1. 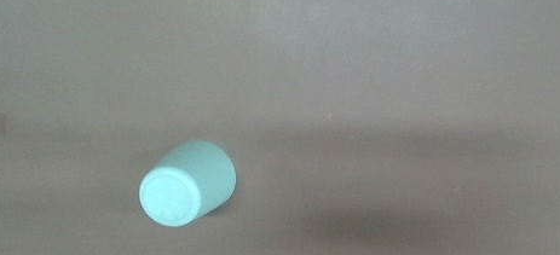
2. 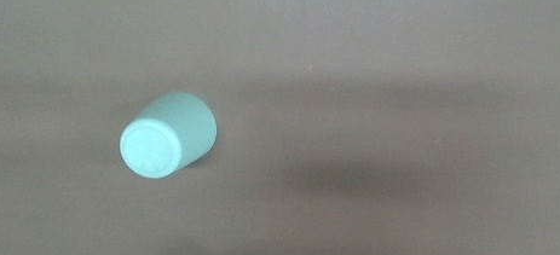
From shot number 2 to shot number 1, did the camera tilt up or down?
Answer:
up
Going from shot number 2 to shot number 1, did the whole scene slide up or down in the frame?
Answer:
down
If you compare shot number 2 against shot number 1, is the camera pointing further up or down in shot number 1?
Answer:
up
